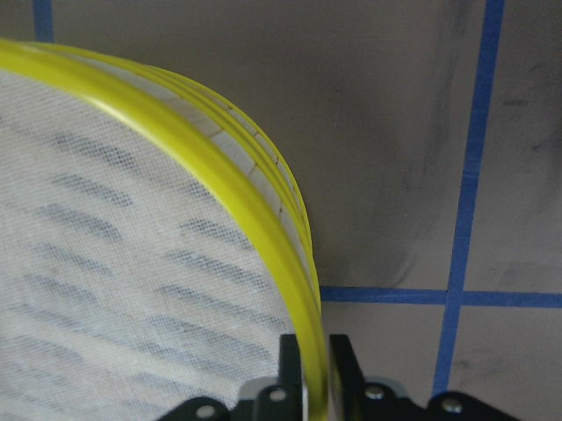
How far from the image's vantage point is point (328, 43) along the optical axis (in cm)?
21.8

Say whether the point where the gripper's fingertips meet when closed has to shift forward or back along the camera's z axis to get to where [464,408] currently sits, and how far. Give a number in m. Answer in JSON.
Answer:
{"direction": "back", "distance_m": 0.057}

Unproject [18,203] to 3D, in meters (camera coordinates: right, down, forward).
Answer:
(-0.096, -0.002, 0.145)

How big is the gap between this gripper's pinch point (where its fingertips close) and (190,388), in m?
0.05

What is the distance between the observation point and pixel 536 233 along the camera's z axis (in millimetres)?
243

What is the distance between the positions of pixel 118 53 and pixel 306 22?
0.10m

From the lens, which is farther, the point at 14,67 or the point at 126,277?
the point at 126,277

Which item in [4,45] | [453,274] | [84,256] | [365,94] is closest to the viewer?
[4,45]

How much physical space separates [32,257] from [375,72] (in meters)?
0.18

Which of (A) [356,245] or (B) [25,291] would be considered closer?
(B) [25,291]

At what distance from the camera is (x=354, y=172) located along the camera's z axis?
9.22 inches

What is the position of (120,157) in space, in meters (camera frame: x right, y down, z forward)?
(-0.056, -0.017, 0.137)

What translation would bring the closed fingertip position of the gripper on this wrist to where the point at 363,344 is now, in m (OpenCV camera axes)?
(0.039, 0.027, 0.100)

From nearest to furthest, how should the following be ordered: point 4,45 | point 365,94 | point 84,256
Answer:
point 4,45 < point 84,256 < point 365,94

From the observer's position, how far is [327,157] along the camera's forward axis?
23.2cm

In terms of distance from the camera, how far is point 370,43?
0.22 m

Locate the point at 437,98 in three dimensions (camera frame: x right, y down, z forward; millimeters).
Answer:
(84, -61, 225)

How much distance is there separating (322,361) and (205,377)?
0.06 meters

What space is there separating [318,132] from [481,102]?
0.09m

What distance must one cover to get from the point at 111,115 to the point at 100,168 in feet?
0.14

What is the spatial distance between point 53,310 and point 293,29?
0.575ft

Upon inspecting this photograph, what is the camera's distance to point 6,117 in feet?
0.43

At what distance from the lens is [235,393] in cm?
16.3

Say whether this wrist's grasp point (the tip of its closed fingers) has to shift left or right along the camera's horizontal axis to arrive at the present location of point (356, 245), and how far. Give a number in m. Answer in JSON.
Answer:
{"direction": "right", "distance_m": 0.031}

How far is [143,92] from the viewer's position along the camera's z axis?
0.10 meters

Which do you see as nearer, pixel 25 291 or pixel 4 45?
pixel 4 45

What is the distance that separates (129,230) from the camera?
0.15m
